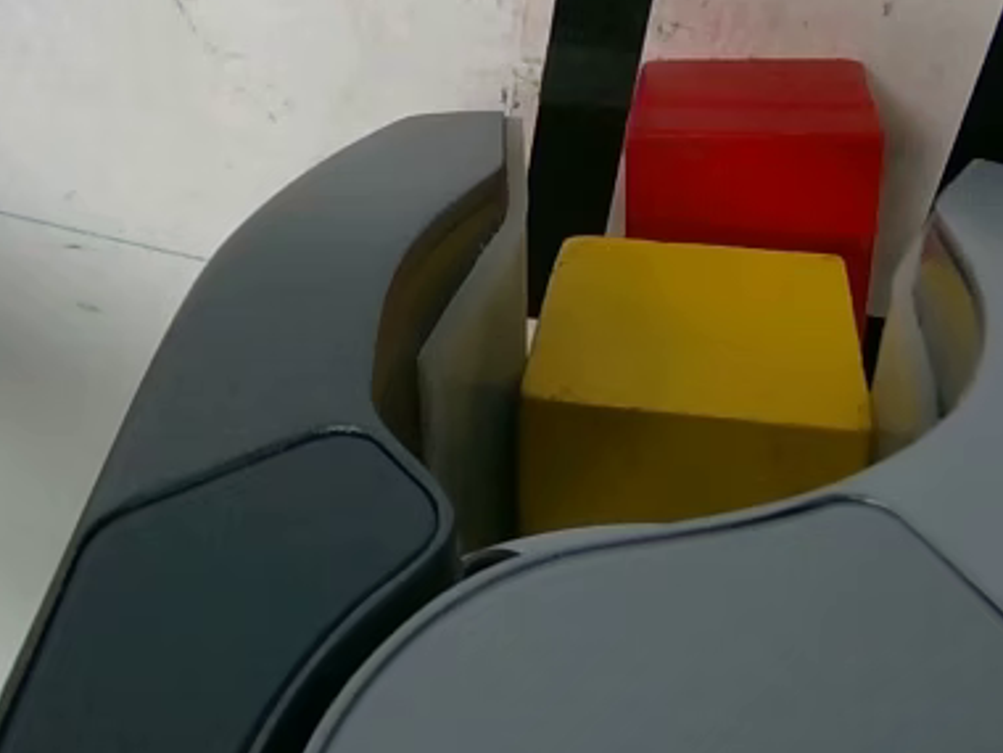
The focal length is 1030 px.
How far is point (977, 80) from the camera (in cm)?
18.9
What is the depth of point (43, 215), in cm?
24.3
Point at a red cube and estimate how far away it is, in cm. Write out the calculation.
Position in the image: (756, 173)
Endpoints: (623, 173), (880, 199)
Size in pixels = sqrt((880 - 623)^2 + (199 - 173)^2) = 258 px
True size ≈ 4.0 cm
Distance = focal length * true size / size in pixels = 1030 * 4.0 / 258 = 16.0 cm
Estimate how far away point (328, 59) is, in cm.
21.1
